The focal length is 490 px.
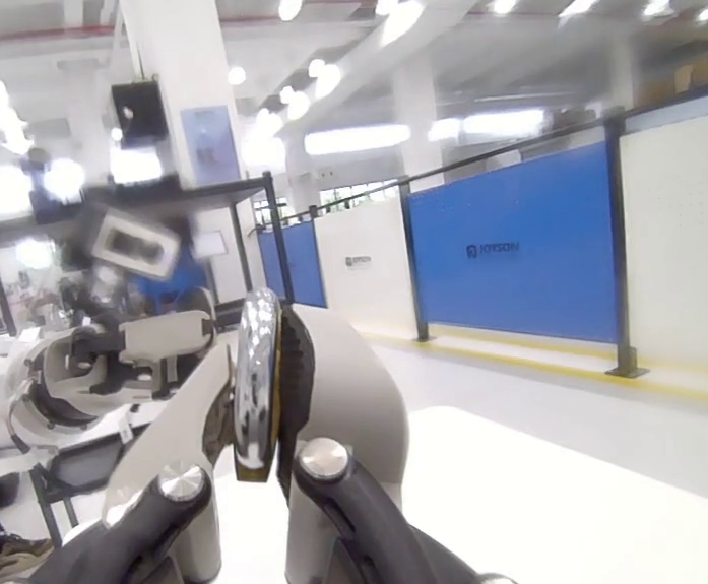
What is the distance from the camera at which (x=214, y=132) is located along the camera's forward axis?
2994mm

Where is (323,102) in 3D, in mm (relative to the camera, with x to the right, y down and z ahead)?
(-365, -2075, 5676)

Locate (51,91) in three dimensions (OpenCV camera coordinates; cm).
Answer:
(-290.0, -195.5, 448.1)

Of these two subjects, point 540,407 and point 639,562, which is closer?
point 639,562

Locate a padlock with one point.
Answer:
(257, 377)

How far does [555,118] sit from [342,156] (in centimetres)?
235.7

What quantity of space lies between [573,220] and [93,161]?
434.4cm

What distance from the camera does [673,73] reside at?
592.7cm

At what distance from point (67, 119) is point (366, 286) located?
3.400 metres

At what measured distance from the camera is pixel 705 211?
6.920 feet

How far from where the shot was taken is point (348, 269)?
4489 millimetres

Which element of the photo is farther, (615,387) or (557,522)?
(615,387)

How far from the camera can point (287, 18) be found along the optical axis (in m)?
4.765

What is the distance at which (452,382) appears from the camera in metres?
2.805

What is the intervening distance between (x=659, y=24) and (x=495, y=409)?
5.626 meters

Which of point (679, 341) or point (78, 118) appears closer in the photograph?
point (679, 341)

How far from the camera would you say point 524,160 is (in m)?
2.792

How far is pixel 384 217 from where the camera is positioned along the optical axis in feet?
12.816
